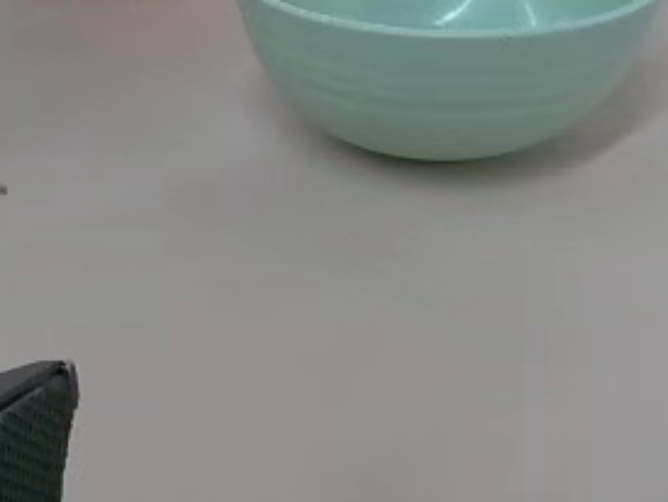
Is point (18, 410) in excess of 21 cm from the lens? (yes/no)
No.
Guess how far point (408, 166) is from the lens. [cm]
About 29.6 cm.
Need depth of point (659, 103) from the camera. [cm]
About 33.4 cm.
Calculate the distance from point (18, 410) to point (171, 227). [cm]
About 18.7 cm.
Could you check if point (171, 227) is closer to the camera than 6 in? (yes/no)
No.
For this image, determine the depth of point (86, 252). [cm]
About 25.9 cm.
